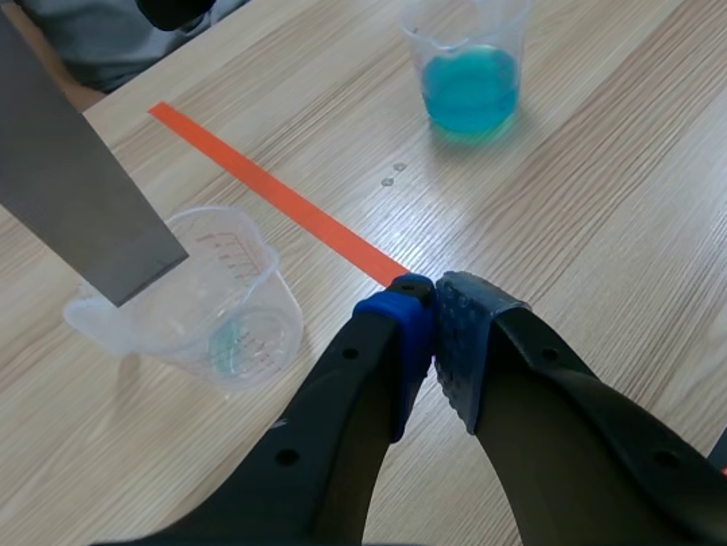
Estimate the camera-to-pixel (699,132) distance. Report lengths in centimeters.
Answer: ~38.2 cm
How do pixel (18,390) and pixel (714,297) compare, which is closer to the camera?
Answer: pixel (714,297)
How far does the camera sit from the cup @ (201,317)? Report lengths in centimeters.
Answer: ~37.4 cm
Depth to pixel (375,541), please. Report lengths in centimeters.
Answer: ~27.9 cm
